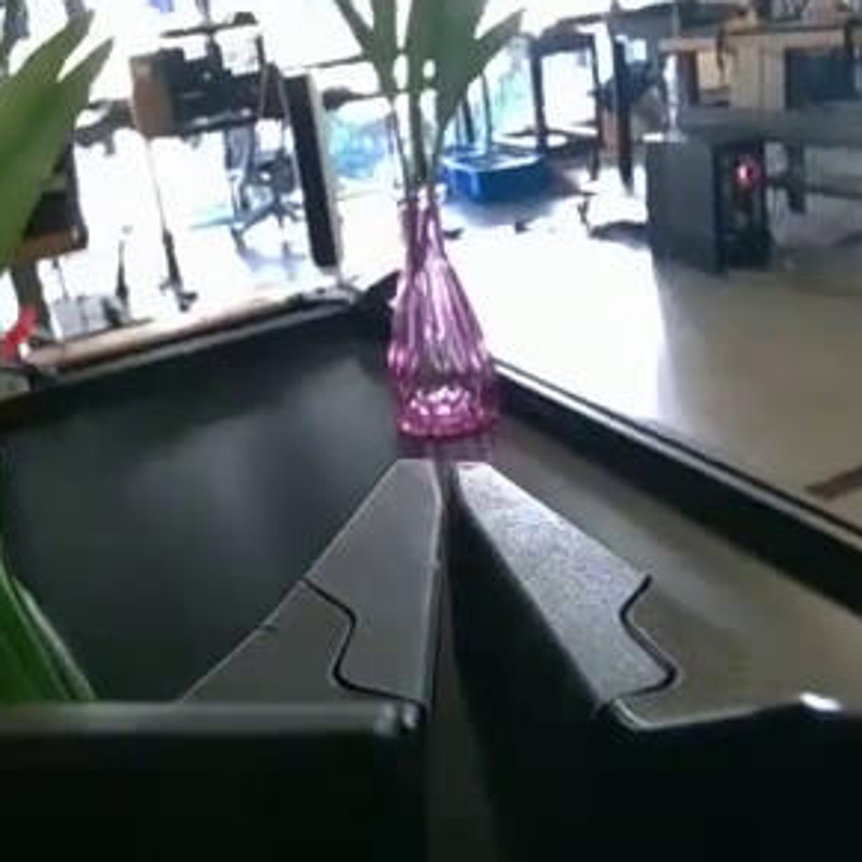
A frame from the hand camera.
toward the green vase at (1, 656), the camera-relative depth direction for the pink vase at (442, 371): closer
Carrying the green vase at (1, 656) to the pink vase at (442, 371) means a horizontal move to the right in the frame.
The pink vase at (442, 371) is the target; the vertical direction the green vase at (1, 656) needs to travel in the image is up.
